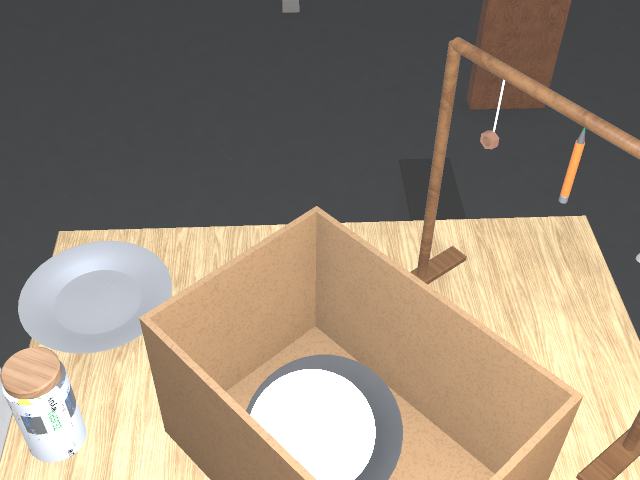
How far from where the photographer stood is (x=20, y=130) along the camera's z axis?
2.957 m

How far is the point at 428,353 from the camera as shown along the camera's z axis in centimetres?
94.0

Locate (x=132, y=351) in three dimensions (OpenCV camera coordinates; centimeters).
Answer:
(-25.6, 15.2, 109.1)

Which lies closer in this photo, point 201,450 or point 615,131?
point 615,131

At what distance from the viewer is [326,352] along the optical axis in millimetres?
1089

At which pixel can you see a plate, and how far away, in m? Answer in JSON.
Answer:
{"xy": [93, 296], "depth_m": 1.155}

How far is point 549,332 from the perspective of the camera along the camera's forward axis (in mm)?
1122

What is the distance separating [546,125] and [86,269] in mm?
2236

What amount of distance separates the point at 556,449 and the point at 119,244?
700mm

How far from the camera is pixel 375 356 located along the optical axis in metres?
1.037

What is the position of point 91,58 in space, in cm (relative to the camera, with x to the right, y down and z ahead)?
(-94.7, -75.2, 331.3)

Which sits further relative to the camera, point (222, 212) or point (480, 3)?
point (480, 3)

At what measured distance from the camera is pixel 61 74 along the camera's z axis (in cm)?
322.6

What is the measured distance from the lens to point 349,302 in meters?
1.019

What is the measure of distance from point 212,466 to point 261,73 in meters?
2.511

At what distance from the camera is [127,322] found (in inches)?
44.11

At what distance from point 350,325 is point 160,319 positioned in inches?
11.07

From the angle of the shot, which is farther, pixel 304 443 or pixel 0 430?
pixel 0 430
